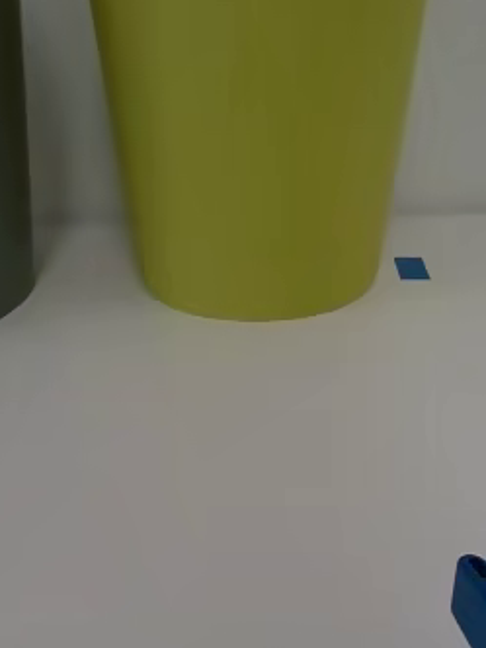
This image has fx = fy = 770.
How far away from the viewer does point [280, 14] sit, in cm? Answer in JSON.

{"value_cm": 36.9}

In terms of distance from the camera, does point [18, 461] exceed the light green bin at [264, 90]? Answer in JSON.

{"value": false}

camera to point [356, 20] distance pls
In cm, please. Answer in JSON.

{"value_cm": 38.2}

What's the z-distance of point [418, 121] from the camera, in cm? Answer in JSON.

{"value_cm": 58.3}

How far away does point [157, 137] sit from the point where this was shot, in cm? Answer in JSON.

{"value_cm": 41.5}

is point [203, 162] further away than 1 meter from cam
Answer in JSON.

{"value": false}

